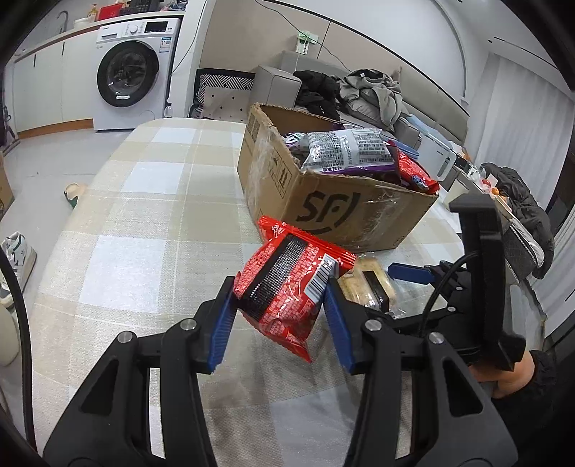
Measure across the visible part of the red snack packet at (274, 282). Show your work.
Actual size ≈ 4.5 cm
Endpoints: (243, 268), (321, 303)
Apparent size = √((321 − 243)² + (303 − 268)²) = 85 px
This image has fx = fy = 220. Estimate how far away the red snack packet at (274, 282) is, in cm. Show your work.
Distance = focal length × actual size ÷ apparent size = 220 × 4.5 ÷ 85 = 11.6 cm
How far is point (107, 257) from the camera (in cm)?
19.0
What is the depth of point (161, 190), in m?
0.296
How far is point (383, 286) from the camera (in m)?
0.225
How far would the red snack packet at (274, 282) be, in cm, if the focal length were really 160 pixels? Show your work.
Distance = focal length × actual size ÷ apparent size = 160 × 4.5 ÷ 85 = 8.5 cm
